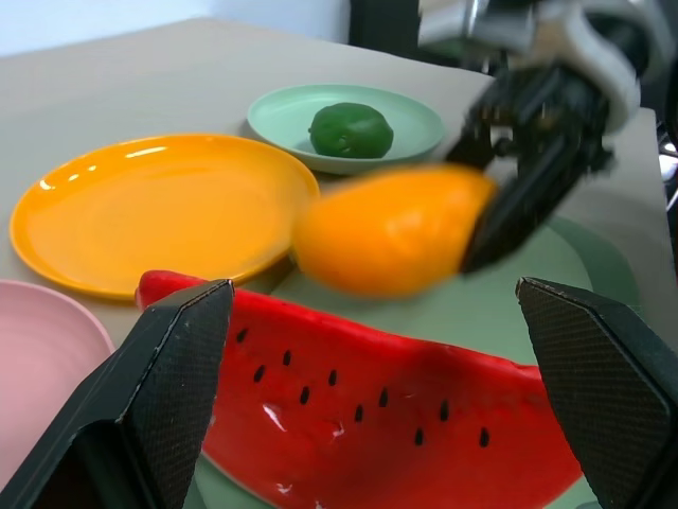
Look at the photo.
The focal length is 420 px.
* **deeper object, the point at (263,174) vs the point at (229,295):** the point at (263,174)
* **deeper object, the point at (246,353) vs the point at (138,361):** the point at (246,353)
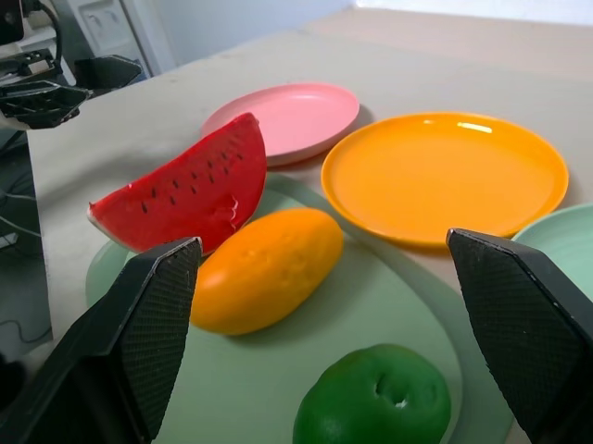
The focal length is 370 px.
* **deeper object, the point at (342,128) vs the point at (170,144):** the point at (170,144)
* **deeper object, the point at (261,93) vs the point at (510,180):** the point at (261,93)
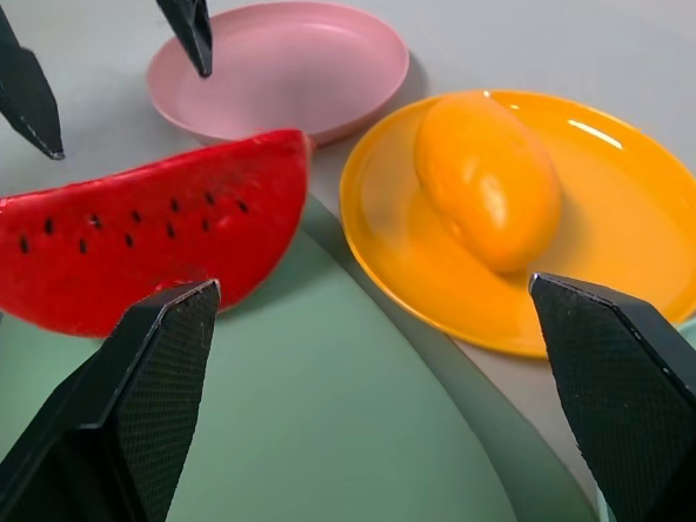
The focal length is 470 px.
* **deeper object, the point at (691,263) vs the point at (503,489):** the point at (691,263)
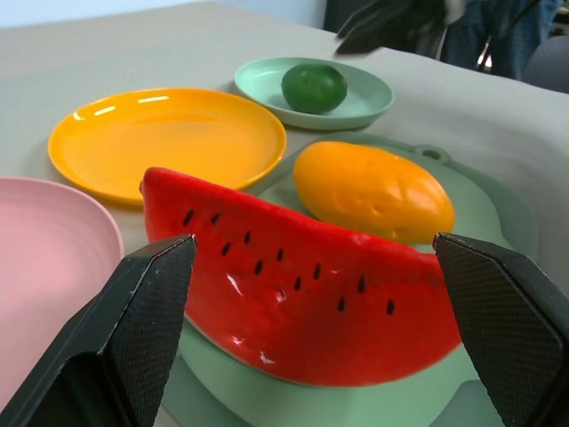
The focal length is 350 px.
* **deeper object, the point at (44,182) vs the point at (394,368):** the point at (44,182)
